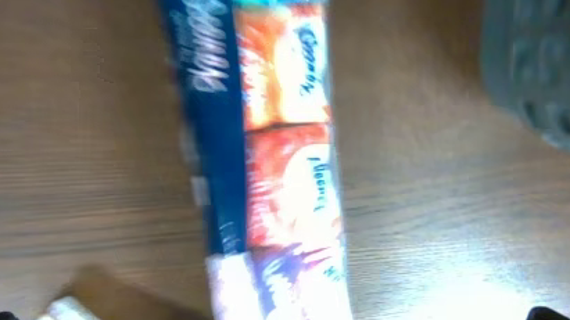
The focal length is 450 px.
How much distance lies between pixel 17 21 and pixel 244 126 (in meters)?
0.13

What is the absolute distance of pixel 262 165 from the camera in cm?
20.4

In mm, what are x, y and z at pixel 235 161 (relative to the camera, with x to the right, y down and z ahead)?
(-22, 1, 202)

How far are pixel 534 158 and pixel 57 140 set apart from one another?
0.29m

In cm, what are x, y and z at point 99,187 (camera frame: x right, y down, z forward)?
(-10.3, 1.6, 25.1)

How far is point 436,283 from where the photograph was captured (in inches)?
11.75

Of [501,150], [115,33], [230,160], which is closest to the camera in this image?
[230,160]

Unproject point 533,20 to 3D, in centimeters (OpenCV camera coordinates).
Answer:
(11.7, -6.6, 21.1)

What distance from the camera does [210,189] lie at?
0.20 m

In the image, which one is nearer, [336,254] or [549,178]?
[336,254]

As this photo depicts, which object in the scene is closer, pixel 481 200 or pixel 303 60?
pixel 303 60

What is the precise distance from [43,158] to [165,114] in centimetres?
6.9

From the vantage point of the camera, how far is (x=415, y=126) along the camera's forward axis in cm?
27.8

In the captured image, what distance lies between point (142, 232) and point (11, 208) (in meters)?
0.07

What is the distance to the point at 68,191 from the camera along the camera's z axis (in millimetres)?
248

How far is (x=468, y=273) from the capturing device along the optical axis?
0.990 feet

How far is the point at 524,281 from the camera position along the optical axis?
1.021 feet

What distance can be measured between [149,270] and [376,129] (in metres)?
0.16

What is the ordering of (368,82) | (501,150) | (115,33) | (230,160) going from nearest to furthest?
1. (230,160)
2. (115,33)
3. (368,82)
4. (501,150)

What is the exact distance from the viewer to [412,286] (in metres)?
0.29

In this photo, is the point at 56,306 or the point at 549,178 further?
the point at 549,178

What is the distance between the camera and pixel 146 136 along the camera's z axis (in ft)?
0.82

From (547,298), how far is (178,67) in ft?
0.98
